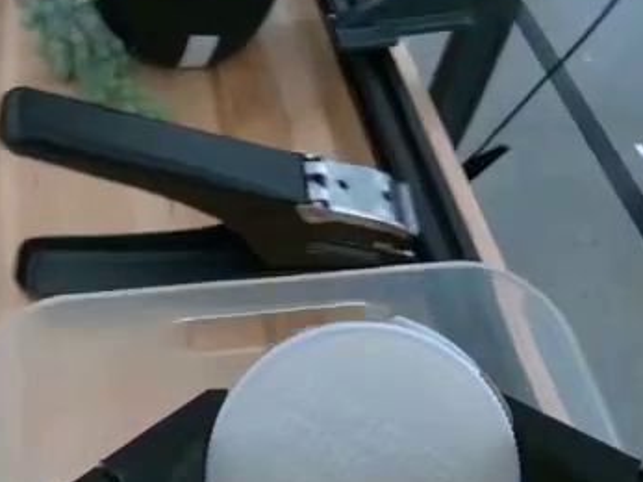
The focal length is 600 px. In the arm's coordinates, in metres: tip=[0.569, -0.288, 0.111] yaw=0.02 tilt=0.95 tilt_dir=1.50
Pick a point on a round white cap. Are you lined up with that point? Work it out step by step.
Round white cap: pixel (360, 473)
Going straight down, the gripper lands at: (363, 411)
Gap right in the image ≈ -0.005 m
Gap up in the image ≈ -0.018 m
Image right, in the arm's axes = (cos(yaw), sin(yaw)) = (cos(0.02), sin(0.02)) = (1.000, 0.020)
Image up, in the arm's axes = (-sin(yaw), cos(yaw)) = (-0.020, 1.000)
Move = gap right * image right + gap up * image up = -0.005 * (1.000, 0.020) + (-0.018) * (-0.020, 1.000) = (-0.005, -0.018) m
Target = tip + move = (0.569, -0.288) + (-0.005, -0.018) = (0.564, -0.306) m
Length of the move = sqrt((-0.005)^2 + (-0.018)^2) = 0.019 m
Lined up (within 0.02 m)? 0.019 < 0.02, so yes
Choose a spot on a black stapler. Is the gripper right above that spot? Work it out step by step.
Black stapler: pixel (193, 167)
Going straight down, the gripper lands at: (363, 411)
Gap right in the image ≈ -0.040 m
Gap up in the image ≈ 0.085 m
Image right, in the arm's axes = (cos(yaw), sin(yaw)) = (cos(0.02), sin(0.02)) = (1.000, 0.020)
Image up, in the arm's axes = (-sin(yaw), cos(yaw)) = (-0.020, 1.000)
Move = gap right * image right + gap up * image up = -0.040 * (1.000, 0.020) + 0.085 * (-0.020, 1.000) = (-0.042, 0.084) m
Target = tip + move = (0.569, -0.288) + (-0.042, 0.084) = (0.527, -0.204) m
Length of the move = sqrt((-0.042)^2 + 0.084^2) = 0.094 m
Lined up (within 0.02 m)? 0.094 >= 0.02, so no
